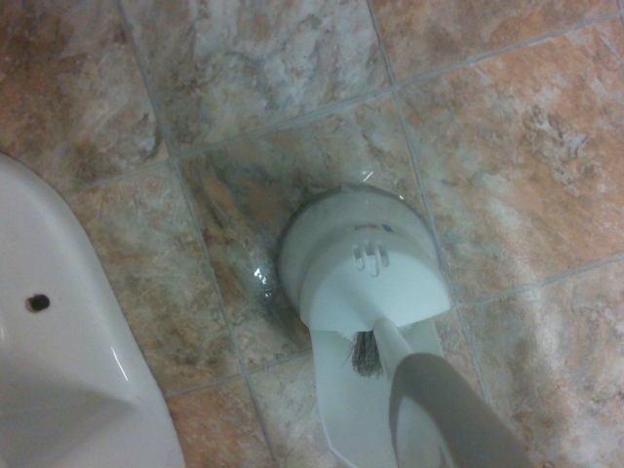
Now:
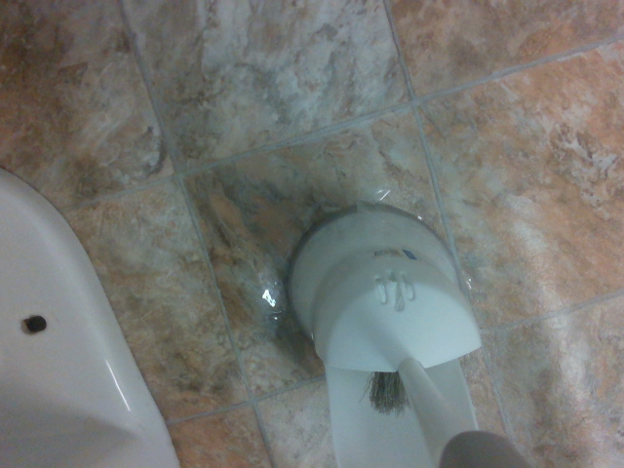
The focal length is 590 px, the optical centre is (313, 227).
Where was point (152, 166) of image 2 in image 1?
[148, 151]
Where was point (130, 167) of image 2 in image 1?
[127, 152]
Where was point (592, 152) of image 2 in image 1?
[562, 132]
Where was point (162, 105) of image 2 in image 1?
[156, 93]
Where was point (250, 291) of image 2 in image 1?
[241, 269]
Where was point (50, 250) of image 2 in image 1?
[52, 231]
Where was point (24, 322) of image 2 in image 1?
[29, 300]
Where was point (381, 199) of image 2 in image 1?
[365, 180]
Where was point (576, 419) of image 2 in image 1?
[552, 387]
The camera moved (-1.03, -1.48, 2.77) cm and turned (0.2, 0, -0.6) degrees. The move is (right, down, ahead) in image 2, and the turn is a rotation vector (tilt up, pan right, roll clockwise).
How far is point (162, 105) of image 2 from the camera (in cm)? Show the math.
Same point in image 1: (156, 93)
Lens distortion: small
With the camera's turn undone = (156, 93) rotated by (-0.2, 0, 0.6) degrees = (158, 94)
Disparity in y = 94 - 105 = -11 px
Pixels from centre = 94 - 227 = -133 px
Depth = (focal length × move down - pixels from centre × move ahead) / disparity = (590 × (-1.48) - (-133) × 2.77) / (-11) = (-873.2 - (-368.41)) / (-11) = -504.79 / (-11) = 45.9 cm
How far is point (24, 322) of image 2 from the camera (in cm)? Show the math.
Same point in image 1: (29, 300)
Lens distortion: small
With the camera's turn undone = (29, 300) rotated by (-0.2, 0, 0.6) degrees = (28, 299)
Disparity in y = 299 - 322 = -23 px
Pixels from centre = 299 - 227 = 72 px
Depth = (focal length × move down - pixels from centre × move ahead) / disparity = (590 × (-1.48) - 72 × 2.77) / (-23) = (-873.2 - 199.44) / (-23) = -1072.64 / (-23) = 46.6 cm
